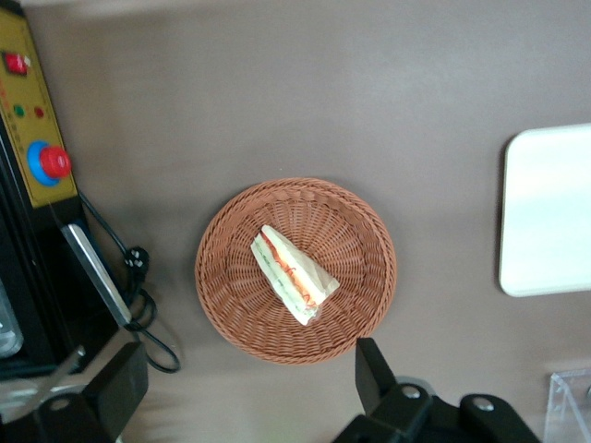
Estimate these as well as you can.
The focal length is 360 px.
To slide the plastic-wrapped sandwich horizontally in the image until it touches the red button at 54,159, which way does the plastic-wrapped sandwich move, right or left?
Left.

Suppose the length of the reddish-brown wicker basket at 325,219 minus the length of the plastic-wrapped sandwich came out above zero. Must something have gone wrong?
No.

If the arm must grab whichever item is horizontally nearer the left edge of the image, which does it take, the red button at 54,159 or the plastic-wrapped sandwich?
The red button.

Would a computed width ratio of the reddish-brown wicker basket at 325,219 over the plastic-wrapped sandwich below one be a mistake?
Yes.

